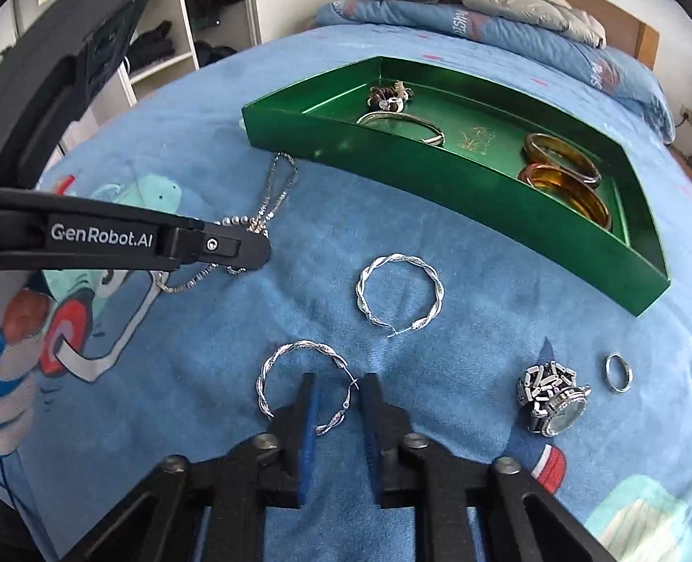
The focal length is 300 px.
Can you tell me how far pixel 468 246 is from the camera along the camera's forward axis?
14.4 centimetres

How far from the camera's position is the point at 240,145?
8.68 inches

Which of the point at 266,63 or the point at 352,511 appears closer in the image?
the point at 352,511

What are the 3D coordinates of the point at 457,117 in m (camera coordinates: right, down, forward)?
(0.105, -0.157, 0.243)

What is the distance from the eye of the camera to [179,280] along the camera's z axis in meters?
0.15

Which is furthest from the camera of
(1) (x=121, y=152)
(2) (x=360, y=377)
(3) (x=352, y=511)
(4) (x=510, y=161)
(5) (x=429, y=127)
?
(1) (x=121, y=152)

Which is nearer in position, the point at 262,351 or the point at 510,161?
the point at 262,351

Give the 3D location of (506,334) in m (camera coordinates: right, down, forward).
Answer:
(0.069, 0.022, 0.116)

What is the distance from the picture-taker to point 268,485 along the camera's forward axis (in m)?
0.06

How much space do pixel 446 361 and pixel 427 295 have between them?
0.03m

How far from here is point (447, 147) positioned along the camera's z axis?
203 millimetres

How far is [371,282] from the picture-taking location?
13.5 cm

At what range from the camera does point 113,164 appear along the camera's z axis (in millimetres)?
257

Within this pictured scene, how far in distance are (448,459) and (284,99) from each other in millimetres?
261

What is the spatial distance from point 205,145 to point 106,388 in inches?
8.34

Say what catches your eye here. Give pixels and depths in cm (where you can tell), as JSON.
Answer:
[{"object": "twisted silver hoop", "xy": [304, 388]}, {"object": "wardrobe", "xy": [176, 28]}, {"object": "plain ring", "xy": [619, 371]}, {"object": "watch", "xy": [551, 402], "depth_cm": 9.1}]

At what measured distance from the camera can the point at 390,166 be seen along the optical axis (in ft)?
0.54

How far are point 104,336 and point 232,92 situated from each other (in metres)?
0.34
